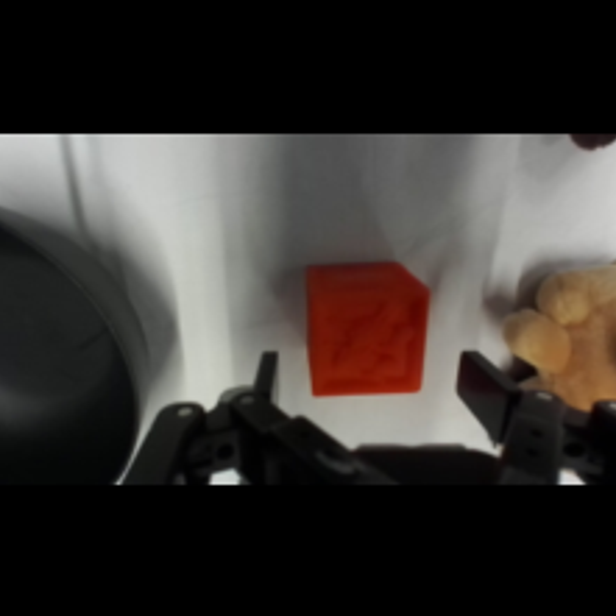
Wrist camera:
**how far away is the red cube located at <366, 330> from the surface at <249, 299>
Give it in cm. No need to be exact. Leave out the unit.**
8

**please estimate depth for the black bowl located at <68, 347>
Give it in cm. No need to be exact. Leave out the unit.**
21

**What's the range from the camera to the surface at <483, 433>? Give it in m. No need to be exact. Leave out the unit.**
0.24

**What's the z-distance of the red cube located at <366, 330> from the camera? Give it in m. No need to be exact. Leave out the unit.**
0.16

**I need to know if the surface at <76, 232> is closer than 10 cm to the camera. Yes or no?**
No

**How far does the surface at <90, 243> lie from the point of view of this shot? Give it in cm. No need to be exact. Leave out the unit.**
19

